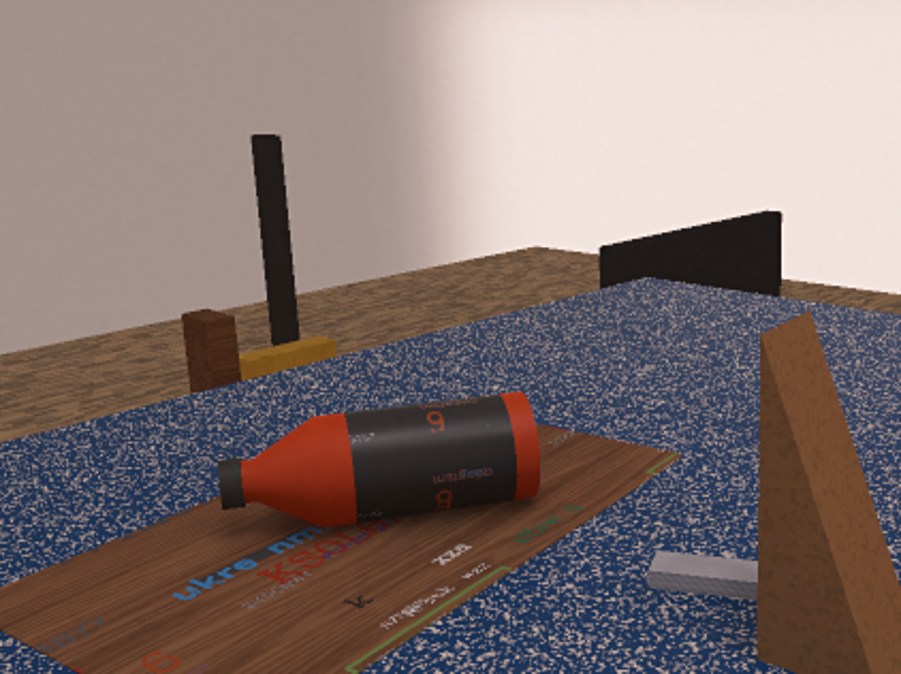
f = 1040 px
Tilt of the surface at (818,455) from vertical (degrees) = 21 deg
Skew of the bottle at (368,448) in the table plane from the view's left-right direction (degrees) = 11 deg
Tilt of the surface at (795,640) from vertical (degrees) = 0 deg
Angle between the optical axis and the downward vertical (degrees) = 76 deg
